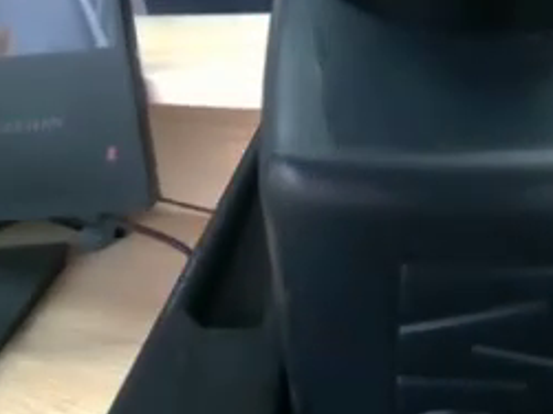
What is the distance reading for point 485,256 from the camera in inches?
2.08

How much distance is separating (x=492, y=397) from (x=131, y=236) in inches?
23.20

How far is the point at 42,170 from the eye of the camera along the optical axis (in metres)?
0.470

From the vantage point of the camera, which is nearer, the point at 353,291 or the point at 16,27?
the point at 353,291

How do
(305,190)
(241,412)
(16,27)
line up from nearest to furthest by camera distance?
(305,190) < (241,412) < (16,27)

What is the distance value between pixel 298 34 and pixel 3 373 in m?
0.510

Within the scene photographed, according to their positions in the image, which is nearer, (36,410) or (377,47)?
(377,47)

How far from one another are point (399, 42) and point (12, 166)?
45.1 cm

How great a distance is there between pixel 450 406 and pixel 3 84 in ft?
1.456

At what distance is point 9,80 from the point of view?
1.507ft

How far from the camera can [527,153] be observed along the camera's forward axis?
0.049 metres

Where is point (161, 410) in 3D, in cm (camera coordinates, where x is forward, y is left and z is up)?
(7.5, 1.1, -2.0)

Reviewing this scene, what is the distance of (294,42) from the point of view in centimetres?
6.0

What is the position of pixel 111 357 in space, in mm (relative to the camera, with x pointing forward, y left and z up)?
(510, 107, -99)

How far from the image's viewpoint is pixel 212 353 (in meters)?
0.080

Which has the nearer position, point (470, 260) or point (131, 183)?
point (470, 260)

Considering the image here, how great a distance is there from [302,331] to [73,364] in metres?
0.481

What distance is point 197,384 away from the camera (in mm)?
77

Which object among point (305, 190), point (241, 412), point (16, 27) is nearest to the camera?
point (305, 190)

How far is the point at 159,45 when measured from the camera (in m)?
0.479

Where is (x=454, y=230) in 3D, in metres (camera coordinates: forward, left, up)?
(0.051, -0.013, -0.002)

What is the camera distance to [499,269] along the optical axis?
0.054 m

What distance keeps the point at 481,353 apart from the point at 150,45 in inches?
17.53
